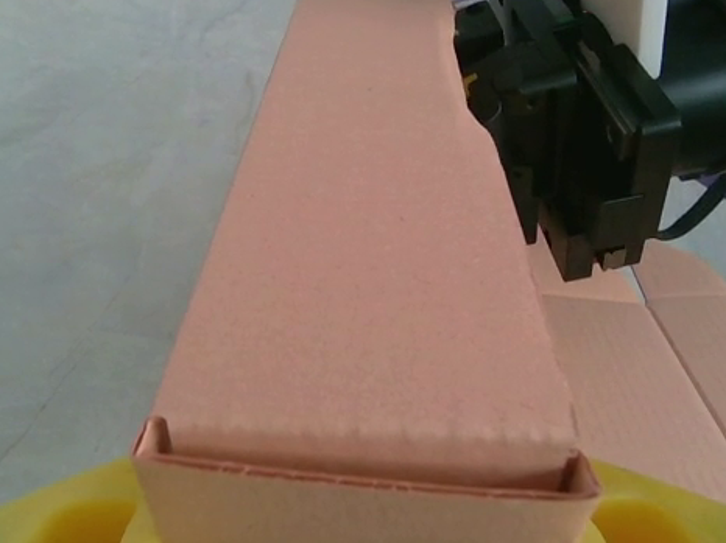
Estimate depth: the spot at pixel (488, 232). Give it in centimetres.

7.4 cm

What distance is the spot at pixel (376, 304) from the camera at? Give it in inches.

2.6 in

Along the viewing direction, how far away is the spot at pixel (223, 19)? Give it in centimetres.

50.4 cm

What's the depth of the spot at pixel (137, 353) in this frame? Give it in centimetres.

31.2 cm

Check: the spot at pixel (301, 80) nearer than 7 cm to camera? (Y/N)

N

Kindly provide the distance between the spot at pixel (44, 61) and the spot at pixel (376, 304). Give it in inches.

16.9 in

